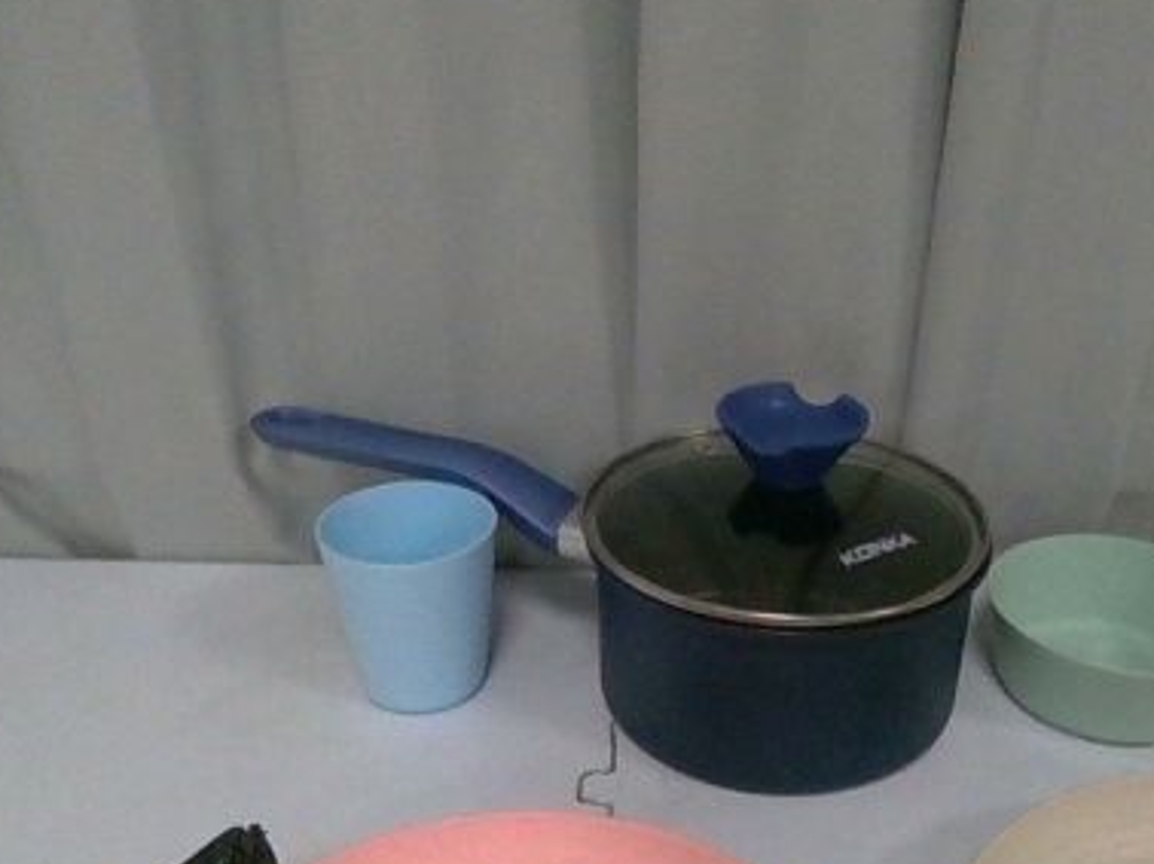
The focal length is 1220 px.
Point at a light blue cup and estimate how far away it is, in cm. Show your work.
Position in the image: (410, 639)
Opposite edges: (406, 480), (406, 712)
Size in the image = 712 - 480 = 232 px
Actual size ≈ 10.4 cm
Distance = focal length * actual size / size in the image = 1220 * 10.4 / 232 = 54.7 cm
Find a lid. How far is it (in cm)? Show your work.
Position in the image: (886, 541)
Opposite edges: (583, 518), (988, 544)
Size in the image = sqrt((988 - 583)^2 + (544 - 518)^2) = 406 px
Actual size ≈ 16.7 cm
Distance = focal length * actual size / size in the image = 1220 * 16.7 / 406 = 50.2 cm
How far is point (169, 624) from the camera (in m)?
0.608
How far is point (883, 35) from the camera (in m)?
0.479
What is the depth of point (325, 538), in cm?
51.2
